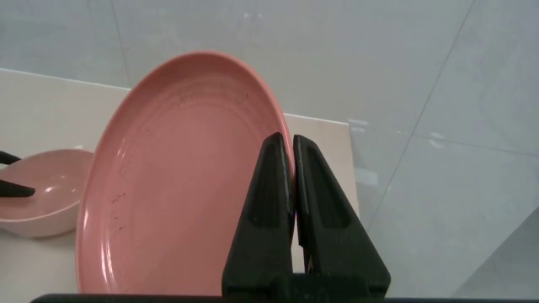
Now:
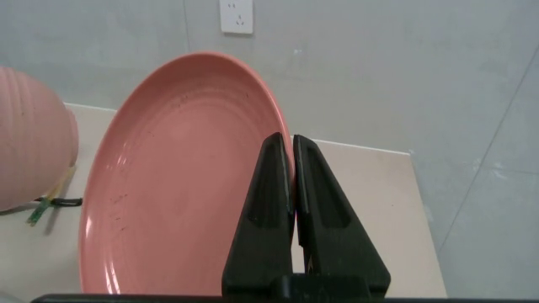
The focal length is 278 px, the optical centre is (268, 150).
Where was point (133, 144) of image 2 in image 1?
moved
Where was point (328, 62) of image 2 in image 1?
[265, 24]
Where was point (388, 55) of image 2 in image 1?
[327, 19]
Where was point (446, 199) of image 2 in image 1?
[381, 166]
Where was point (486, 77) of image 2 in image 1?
[419, 45]
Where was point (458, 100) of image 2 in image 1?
[394, 69]
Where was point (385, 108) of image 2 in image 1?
[324, 75]
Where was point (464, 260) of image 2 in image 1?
[395, 221]
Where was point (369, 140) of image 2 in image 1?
[309, 109]
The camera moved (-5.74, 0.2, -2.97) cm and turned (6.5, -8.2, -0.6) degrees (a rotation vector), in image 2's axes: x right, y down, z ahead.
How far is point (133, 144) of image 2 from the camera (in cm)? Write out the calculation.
Match in image 1: it moved, so can't triangulate
Depth ≈ 19.5 cm
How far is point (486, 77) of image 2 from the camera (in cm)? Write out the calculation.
Match in image 1: (419, 45)
Lens distortion: small
Without the rotation = (419, 45) rotated by (-6.5, 8.2, 0.6) degrees = (469, 74)
Disparity in x = 469 - 486 = -17 px
Pixels from centre = 469 - 268 = 201 px
Depth = (focal length * move right - pixels from centre * move ahead) / disparity = (278 * (-5.74) - 201 * (-2.97)) / (-17) = (-1595.72 - (-596.97)) / (-17) = -998.75 / (-17) = 58.8 cm
